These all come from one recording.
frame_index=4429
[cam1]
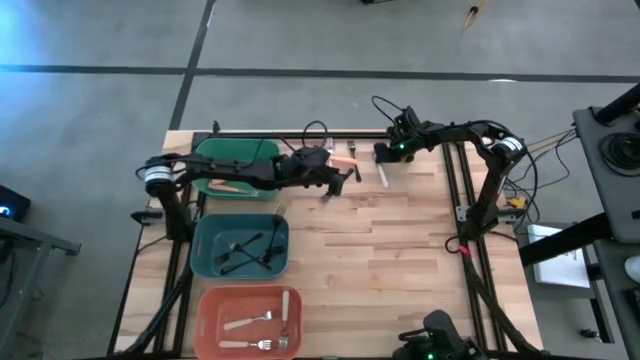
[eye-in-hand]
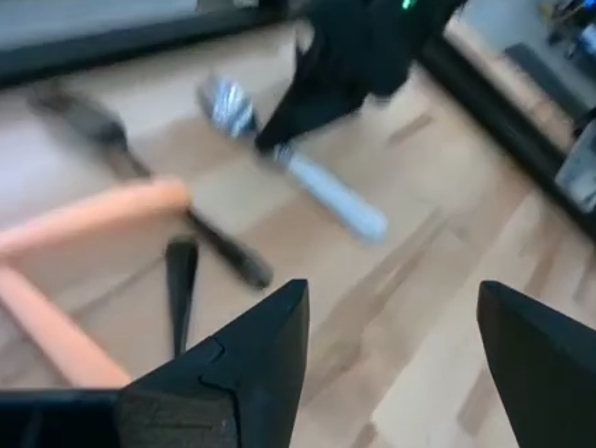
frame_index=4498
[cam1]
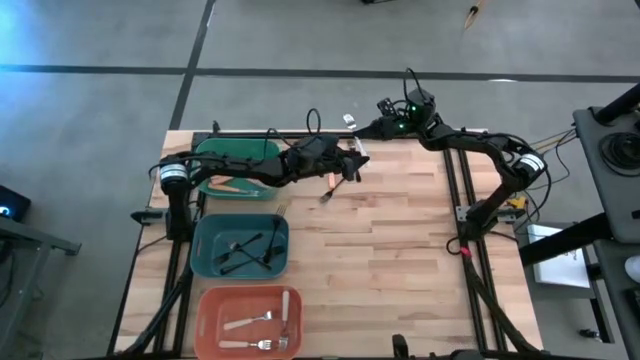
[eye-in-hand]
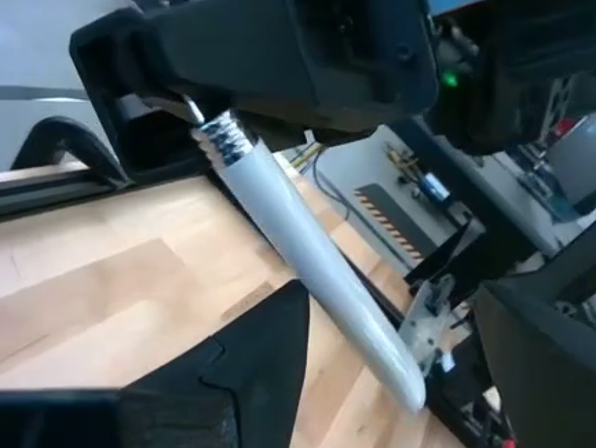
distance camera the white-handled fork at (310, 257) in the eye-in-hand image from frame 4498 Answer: 92 millimeters
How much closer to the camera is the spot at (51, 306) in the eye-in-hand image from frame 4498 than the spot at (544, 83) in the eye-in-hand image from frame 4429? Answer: 2285 millimeters
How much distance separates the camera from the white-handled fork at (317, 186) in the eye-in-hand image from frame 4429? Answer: 324 millimeters
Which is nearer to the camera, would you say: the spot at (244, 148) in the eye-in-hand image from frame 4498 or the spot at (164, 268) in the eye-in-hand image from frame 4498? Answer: the spot at (244, 148) in the eye-in-hand image from frame 4498
